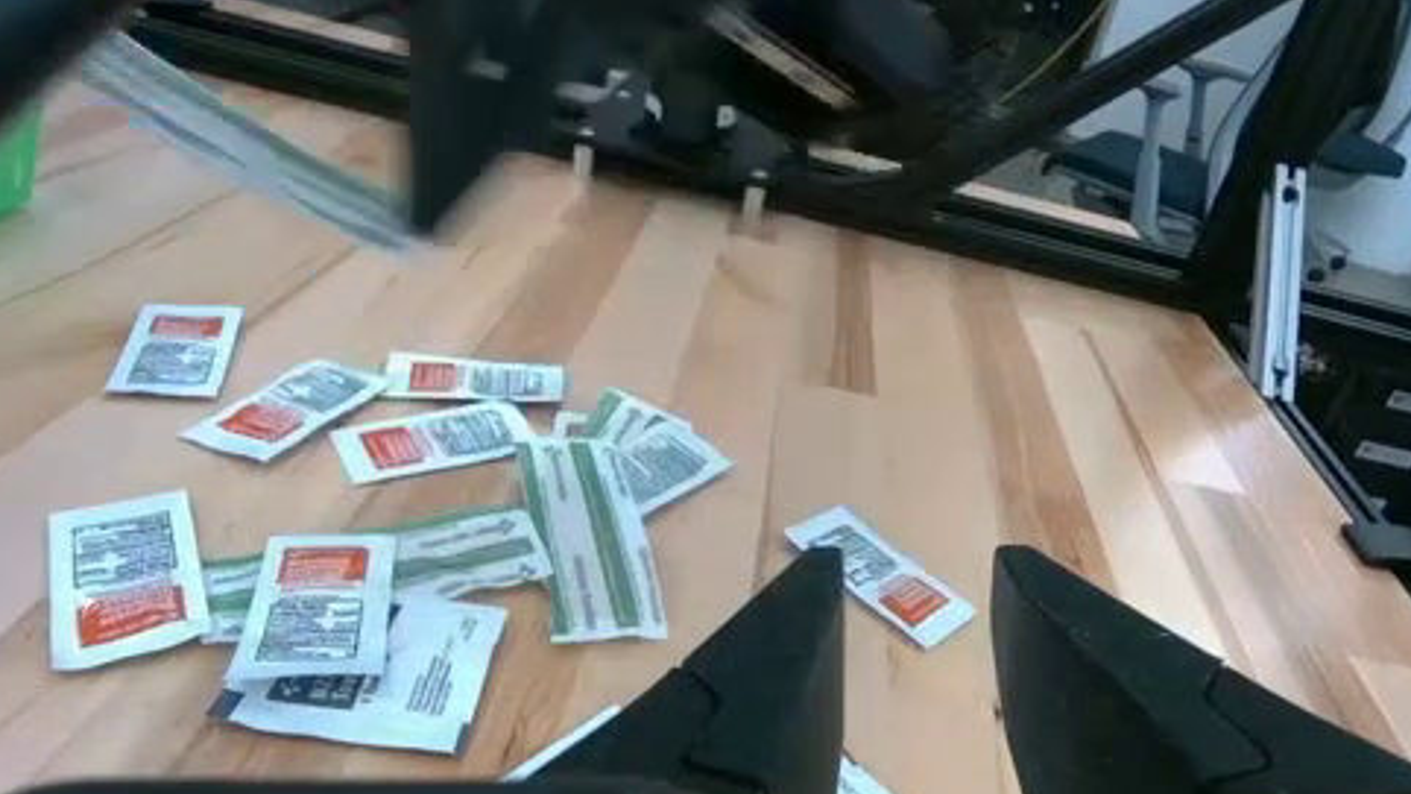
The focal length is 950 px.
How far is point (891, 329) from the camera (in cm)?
49.0
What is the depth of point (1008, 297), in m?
0.575
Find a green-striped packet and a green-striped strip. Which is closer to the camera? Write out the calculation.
Green-striped packet: pixel (607, 593), depth ≈ 28.1 cm
Green-striped strip: pixel (601, 505), depth ≈ 31.5 cm
Comparison: 28.1 < 31.5
Closer to the camera: green-striped packet
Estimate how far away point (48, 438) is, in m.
0.278
